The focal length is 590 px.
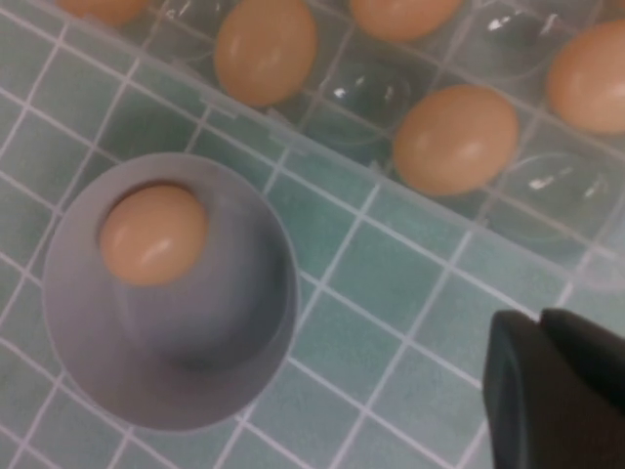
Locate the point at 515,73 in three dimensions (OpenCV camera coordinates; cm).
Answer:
(9.8, -7.8, 27.7)

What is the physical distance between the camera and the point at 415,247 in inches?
11.20

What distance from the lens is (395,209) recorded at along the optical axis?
288 mm

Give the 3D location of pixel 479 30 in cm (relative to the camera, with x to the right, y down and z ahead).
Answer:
(8.3, -10.0, 28.2)

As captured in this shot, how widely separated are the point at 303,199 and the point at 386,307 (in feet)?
0.223

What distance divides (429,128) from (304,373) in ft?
0.438

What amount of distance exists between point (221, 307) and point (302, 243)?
0.176ft

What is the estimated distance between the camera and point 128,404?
27.6cm

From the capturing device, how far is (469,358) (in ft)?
0.908

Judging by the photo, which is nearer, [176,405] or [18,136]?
[176,405]

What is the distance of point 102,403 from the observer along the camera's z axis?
0.269 m

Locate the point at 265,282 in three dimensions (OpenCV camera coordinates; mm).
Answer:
(-20, 21, 299)

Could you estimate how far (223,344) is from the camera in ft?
0.991

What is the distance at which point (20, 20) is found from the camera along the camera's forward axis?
0.344m

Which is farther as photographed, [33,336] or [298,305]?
[33,336]

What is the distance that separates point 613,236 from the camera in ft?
0.866

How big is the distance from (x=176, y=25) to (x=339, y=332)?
0.603 ft

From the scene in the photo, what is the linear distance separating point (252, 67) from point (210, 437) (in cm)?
18.4

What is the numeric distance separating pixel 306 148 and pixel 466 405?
147mm

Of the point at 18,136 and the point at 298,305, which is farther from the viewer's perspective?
the point at 18,136

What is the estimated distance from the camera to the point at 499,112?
24.5cm
